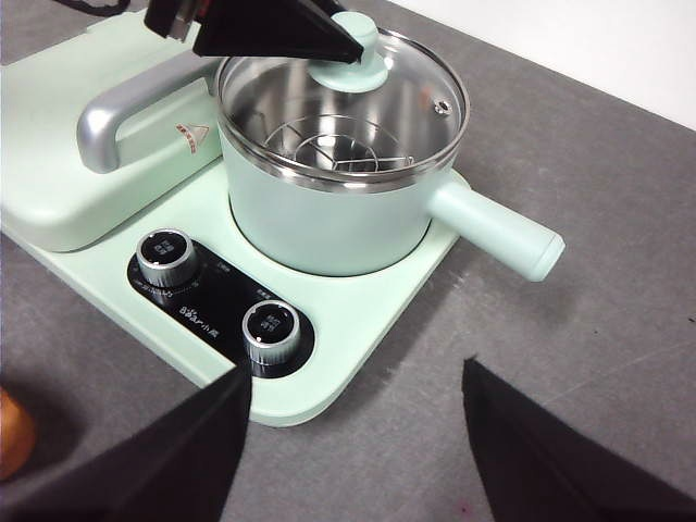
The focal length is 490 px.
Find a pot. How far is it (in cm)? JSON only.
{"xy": [344, 193], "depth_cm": 27.1}
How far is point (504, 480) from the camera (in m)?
0.096
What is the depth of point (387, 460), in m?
0.318
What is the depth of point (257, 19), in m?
0.258
